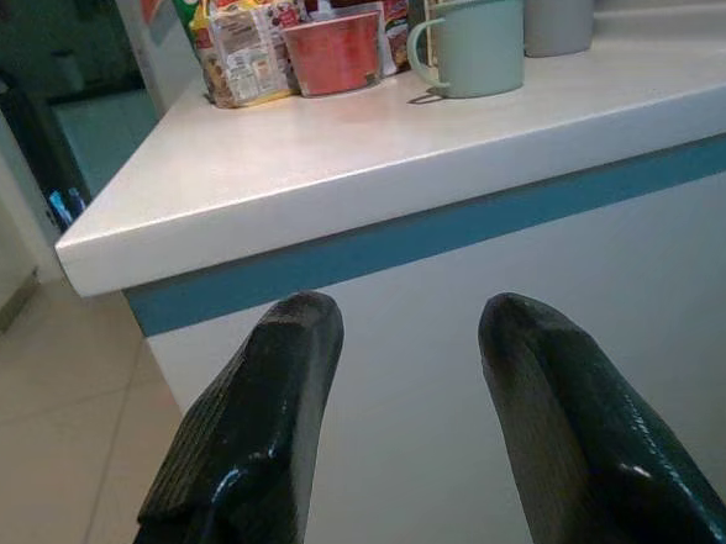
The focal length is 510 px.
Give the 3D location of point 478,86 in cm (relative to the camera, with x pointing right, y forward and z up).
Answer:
(10.7, 46.0, 17.1)

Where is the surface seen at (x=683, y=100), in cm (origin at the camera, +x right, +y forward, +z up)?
(22.5, 34.5, 12.1)

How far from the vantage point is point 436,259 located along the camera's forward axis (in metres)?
0.368

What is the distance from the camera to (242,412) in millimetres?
63

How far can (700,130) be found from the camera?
0.356 m

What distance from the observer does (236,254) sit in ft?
1.019

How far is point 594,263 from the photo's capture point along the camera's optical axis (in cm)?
40.9

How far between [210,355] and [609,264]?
1.068 ft

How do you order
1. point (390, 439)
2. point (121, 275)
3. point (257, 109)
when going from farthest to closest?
1. point (257, 109)
2. point (390, 439)
3. point (121, 275)

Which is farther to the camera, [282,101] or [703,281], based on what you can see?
[282,101]

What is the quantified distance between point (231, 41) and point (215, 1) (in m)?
0.058

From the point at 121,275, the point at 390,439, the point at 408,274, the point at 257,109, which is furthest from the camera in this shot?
the point at 257,109

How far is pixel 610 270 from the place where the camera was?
0.417m

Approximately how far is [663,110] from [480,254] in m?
0.160

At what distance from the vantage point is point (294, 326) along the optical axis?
8.0cm

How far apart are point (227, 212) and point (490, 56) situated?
0.292 m

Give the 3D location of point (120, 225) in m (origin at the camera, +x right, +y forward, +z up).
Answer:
(-0.142, 0.294, 0.027)

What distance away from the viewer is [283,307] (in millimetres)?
89

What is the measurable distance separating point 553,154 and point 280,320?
30.2cm

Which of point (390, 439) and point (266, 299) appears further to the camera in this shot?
point (390, 439)

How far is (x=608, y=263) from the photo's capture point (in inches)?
16.25

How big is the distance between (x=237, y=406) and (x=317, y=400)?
1.9 cm
